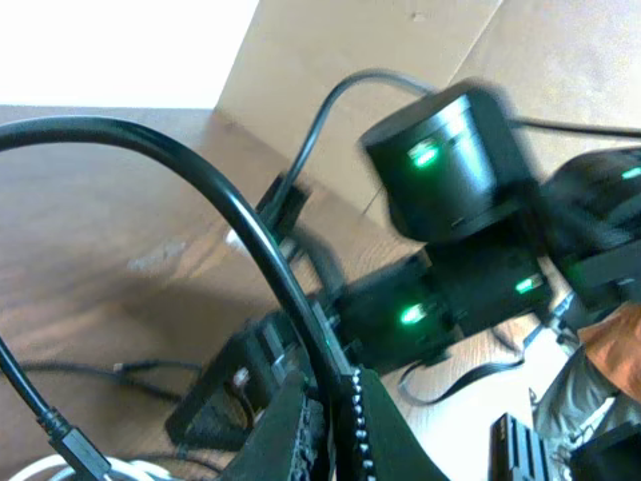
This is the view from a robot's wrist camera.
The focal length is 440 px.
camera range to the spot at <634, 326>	133.0 centimetres
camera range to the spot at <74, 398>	30.4 centimetres
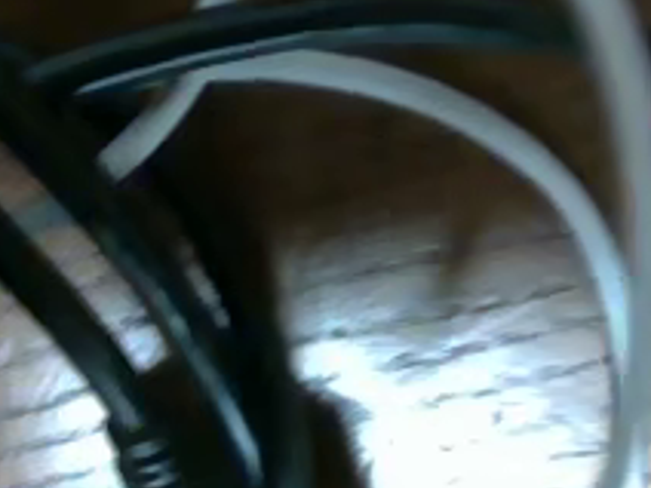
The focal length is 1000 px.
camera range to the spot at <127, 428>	9.6 centimetres
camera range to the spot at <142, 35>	8.6 centimetres
